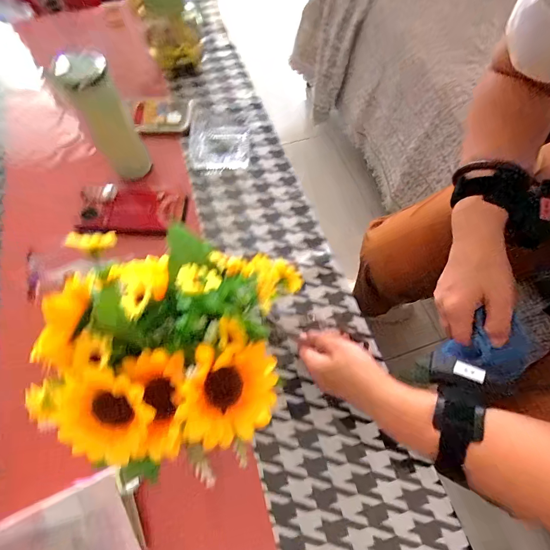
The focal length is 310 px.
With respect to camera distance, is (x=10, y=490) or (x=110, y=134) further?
(x=110, y=134)

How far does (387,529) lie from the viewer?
337 mm

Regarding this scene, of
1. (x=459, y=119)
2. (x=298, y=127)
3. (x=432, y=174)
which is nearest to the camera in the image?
(x=459, y=119)

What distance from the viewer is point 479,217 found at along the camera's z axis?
31.9 centimetres

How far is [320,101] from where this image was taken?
3.348ft

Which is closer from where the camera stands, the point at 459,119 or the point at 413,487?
the point at 413,487

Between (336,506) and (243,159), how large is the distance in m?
0.501

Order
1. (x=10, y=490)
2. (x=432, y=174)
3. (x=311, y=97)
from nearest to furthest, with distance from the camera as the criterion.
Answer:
(x=10, y=490) → (x=432, y=174) → (x=311, y=97)

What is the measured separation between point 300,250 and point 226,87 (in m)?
0.367

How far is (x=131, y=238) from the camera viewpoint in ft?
1.569

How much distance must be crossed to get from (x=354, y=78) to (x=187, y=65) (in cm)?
54.7

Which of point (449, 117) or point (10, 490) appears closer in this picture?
point (10, 490)

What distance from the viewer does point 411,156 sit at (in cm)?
76.7

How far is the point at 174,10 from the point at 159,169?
0.278 meters

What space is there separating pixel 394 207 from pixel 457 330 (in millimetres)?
616

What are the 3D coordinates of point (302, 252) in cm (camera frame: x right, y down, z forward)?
(4.2, -3.4, 47.0)

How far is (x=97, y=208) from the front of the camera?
0.477 m

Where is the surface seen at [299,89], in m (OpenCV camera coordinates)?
(0.101, -0.777, 1.315)

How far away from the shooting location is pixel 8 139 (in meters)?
0.541

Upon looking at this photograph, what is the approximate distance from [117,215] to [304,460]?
16.64 inches

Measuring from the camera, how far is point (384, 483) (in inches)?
13.93

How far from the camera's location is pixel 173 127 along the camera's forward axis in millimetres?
555

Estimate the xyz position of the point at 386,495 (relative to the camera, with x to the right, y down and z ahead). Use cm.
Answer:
(12.4, 24.5, 34.9)
